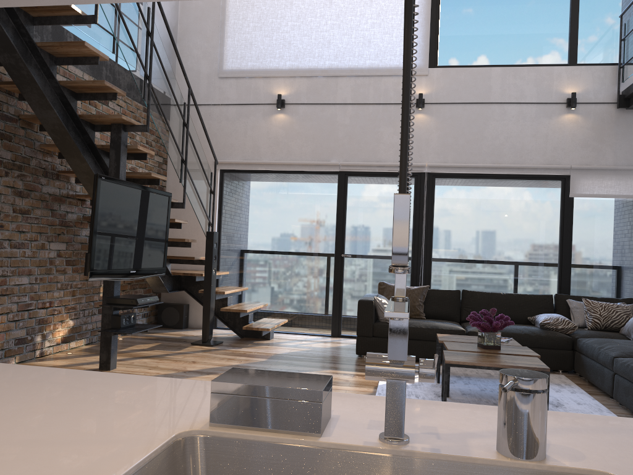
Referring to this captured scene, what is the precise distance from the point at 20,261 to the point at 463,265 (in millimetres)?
4659

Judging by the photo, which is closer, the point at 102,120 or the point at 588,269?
the point at 102,120

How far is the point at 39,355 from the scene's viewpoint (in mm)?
4796

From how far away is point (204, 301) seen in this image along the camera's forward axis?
5.84m

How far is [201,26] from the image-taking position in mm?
7077

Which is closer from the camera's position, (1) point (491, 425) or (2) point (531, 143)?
(1) point (491, 425)

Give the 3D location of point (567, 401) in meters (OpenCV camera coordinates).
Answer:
(1.85, 1.15, 4.05)

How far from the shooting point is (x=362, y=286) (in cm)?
674

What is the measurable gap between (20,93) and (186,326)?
3.49 metres

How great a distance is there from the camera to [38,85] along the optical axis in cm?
385

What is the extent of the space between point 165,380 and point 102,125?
3.78m

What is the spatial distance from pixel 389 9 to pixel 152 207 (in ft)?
12.9

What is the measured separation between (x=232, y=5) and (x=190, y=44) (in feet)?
2.42

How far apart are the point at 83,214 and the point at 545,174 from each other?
5.04m

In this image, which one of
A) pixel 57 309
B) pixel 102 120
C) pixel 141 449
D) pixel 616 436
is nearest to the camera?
pixel 141 449

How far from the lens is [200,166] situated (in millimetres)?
5711

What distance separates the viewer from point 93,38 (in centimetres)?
556

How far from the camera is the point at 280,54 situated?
688 centimetres

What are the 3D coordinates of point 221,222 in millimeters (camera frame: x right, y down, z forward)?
(-1219, -295, 7041)

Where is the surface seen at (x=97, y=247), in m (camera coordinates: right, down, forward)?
(-1.57, 0.01, 3.93)

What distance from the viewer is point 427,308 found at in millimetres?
6000

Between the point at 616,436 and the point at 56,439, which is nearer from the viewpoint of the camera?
the point at 56,439

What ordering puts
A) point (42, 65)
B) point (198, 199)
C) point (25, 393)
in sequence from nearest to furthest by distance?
point (25, 393), point (42, 65), point (198, 199)
